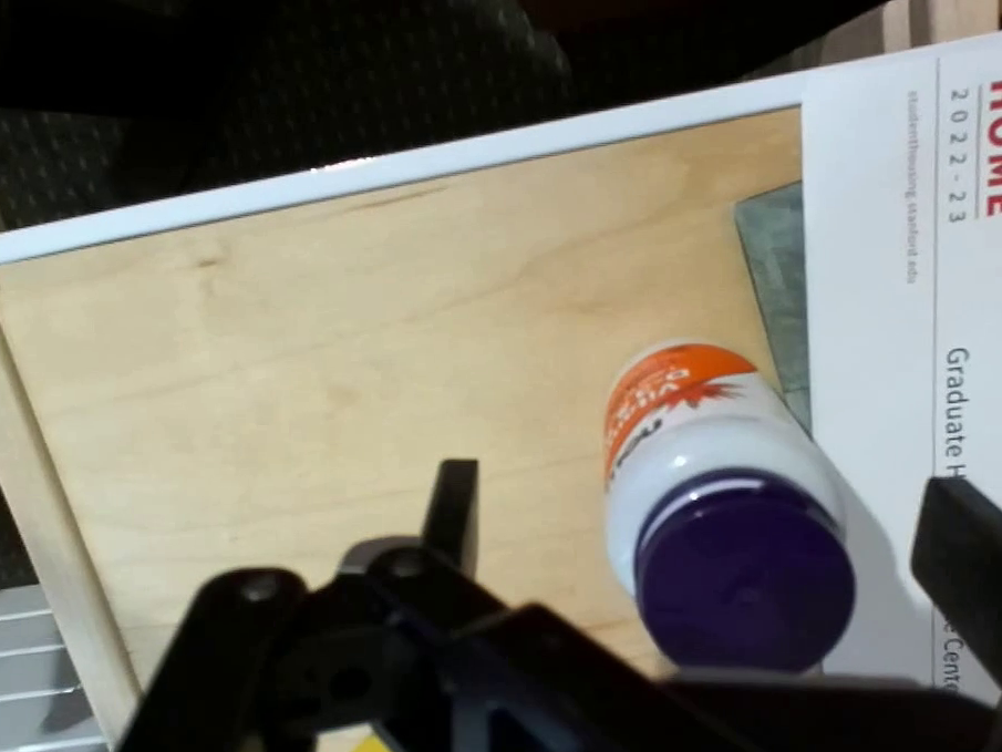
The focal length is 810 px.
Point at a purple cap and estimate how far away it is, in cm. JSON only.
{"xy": [743, 568], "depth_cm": 15.5}
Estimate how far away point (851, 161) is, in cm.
22.3
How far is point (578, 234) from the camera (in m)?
0.240
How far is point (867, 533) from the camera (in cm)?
25.8
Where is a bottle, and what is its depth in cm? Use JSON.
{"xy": [723, 518], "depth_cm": 15.3}
